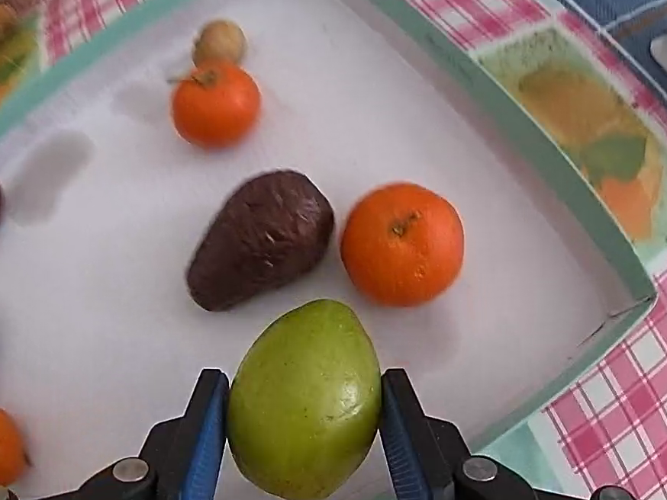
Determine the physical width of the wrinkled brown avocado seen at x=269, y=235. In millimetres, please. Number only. 33
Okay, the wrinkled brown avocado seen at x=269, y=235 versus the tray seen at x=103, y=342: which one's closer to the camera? wrinkled brown avocado
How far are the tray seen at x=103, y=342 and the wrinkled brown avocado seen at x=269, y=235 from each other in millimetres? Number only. 87
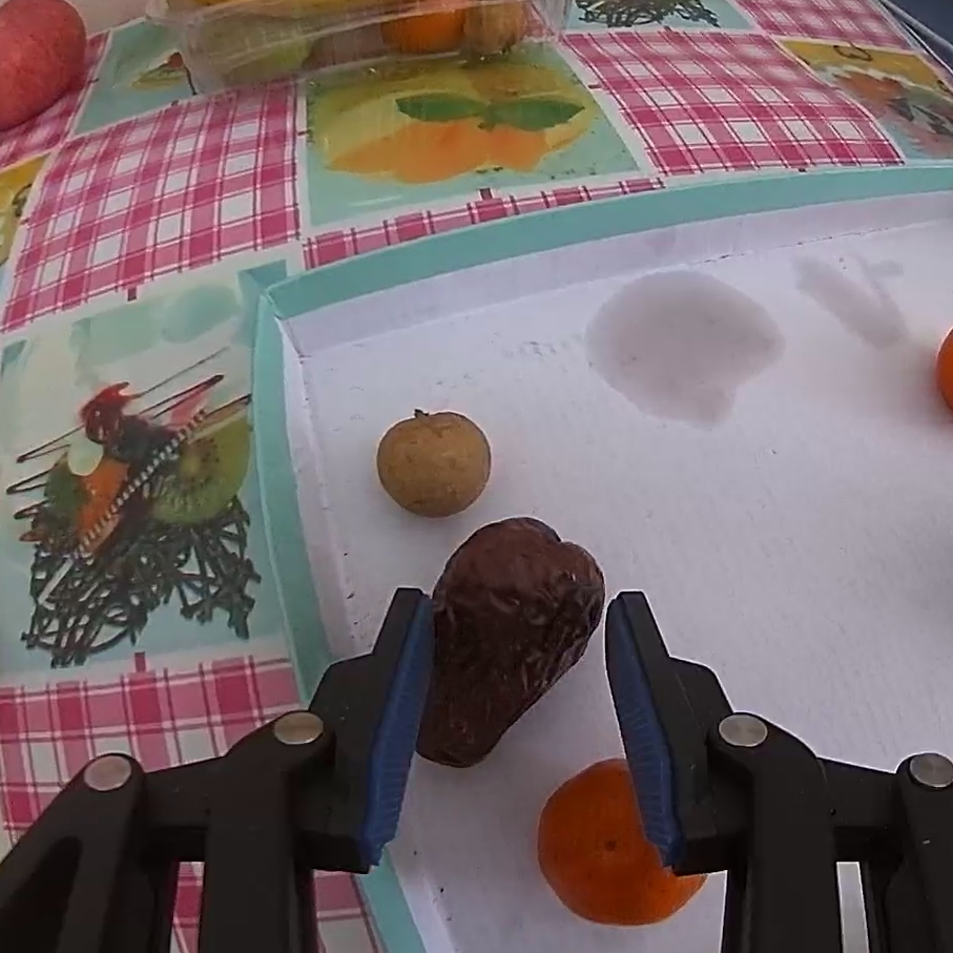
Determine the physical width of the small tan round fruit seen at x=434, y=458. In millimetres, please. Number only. 26
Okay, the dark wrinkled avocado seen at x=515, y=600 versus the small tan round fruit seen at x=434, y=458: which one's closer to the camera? dark wrinkled avocado
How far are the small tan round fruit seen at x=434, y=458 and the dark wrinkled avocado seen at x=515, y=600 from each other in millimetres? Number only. 40
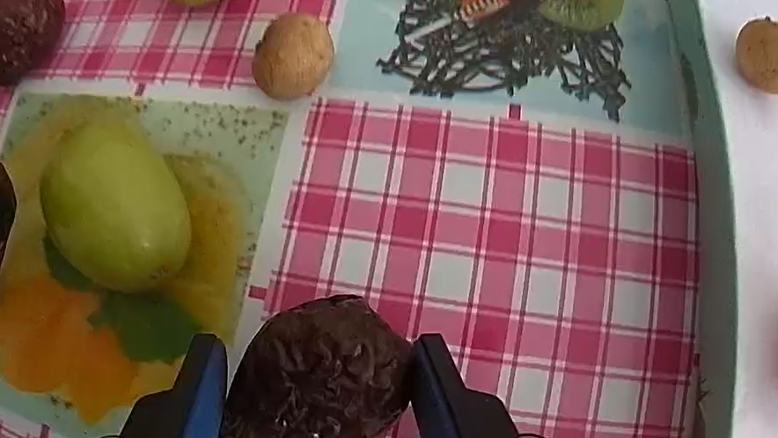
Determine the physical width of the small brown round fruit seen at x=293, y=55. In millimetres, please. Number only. 22
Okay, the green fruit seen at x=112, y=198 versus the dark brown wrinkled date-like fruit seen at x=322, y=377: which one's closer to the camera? dark brown wrinkled date-like fruit
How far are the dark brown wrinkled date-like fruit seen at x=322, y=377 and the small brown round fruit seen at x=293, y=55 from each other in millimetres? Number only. 90
